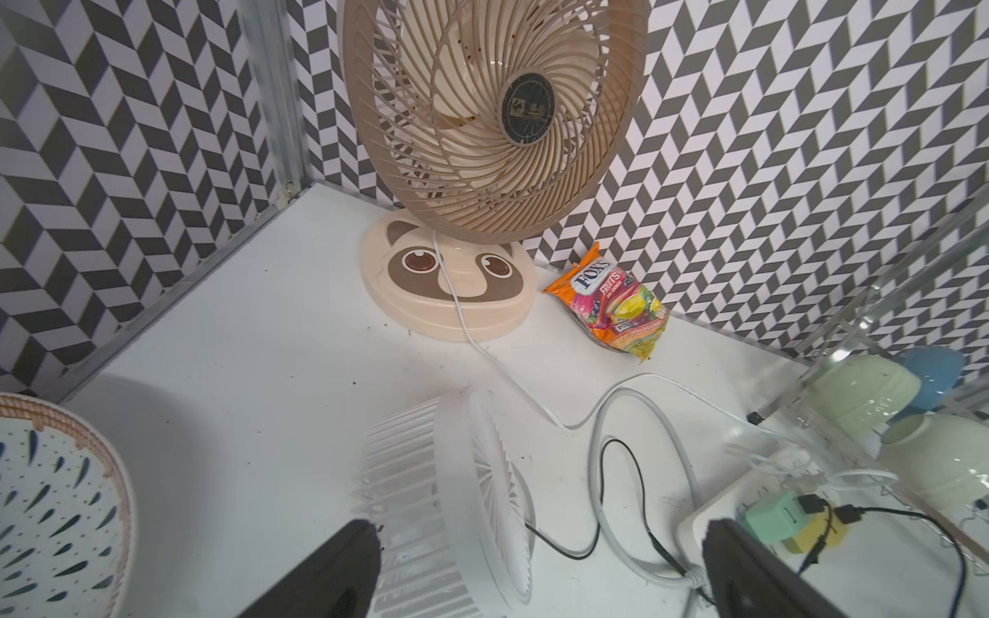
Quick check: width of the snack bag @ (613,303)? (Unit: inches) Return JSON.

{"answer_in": 6.0}

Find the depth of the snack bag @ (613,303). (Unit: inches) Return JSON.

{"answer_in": 19.3}

